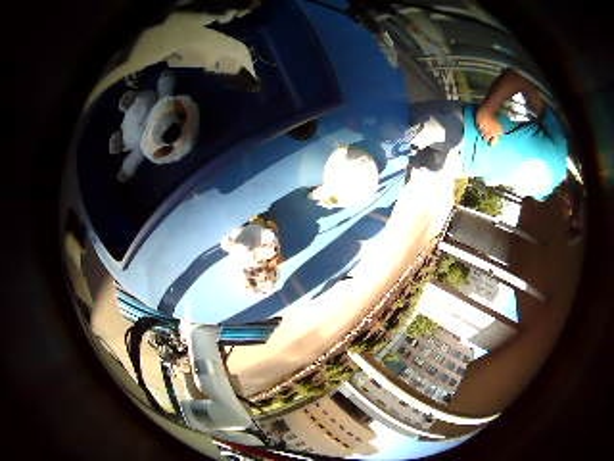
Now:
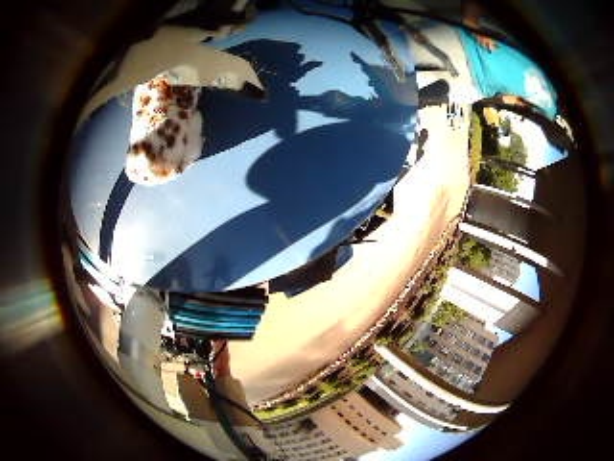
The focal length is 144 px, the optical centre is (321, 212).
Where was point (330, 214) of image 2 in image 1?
[326, 277]
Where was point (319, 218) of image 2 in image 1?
[320, 280]
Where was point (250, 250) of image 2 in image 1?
[284, 299]
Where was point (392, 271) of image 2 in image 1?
[369, 285]
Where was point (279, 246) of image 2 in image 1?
[298, 296]
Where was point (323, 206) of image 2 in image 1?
[323, 275]
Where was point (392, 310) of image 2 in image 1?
[367, 320]
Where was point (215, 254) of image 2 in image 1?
[267, 304]
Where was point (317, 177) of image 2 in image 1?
[322, 263]
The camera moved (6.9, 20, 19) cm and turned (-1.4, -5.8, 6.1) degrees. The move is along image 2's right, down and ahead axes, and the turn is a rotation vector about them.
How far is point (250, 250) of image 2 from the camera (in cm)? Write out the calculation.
Match in image 1: (284, 299)
Lens distortion: too large to triangulate
Estimated depth ≈ 21.1 cm
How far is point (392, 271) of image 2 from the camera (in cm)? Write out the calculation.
Match in image 1: (369, 285)
Lens distortion: too large to triangulate
Estimated depth ≈ 257.1 cm
